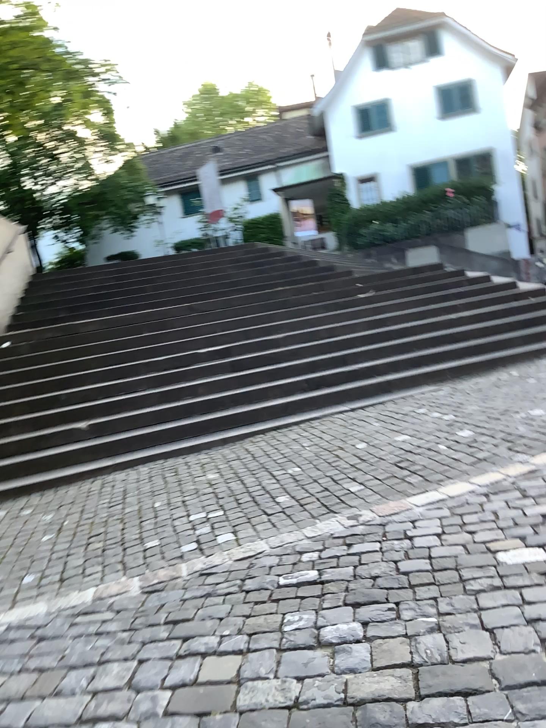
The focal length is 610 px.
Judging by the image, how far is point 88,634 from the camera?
2713 mm

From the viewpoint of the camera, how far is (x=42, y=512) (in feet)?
15.1

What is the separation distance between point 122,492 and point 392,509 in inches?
87.9

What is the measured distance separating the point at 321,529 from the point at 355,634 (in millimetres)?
1091

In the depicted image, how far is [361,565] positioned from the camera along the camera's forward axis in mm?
2822

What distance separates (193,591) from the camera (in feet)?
9.55

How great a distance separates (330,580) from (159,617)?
785mm

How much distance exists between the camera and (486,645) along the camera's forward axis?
6.71ft

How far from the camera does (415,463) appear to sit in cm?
414

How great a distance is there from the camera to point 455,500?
133 inches

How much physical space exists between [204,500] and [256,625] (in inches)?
68.9

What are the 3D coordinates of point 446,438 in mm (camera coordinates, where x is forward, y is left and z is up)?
(4547, -1311, -614)

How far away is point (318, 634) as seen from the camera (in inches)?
91.5

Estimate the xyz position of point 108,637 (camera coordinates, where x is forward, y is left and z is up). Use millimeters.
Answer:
(2652, 715, -1228)

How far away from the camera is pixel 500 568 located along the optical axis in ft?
8.30

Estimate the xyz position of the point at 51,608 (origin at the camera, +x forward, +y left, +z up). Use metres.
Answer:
(3.04, 1.11, -1.27)
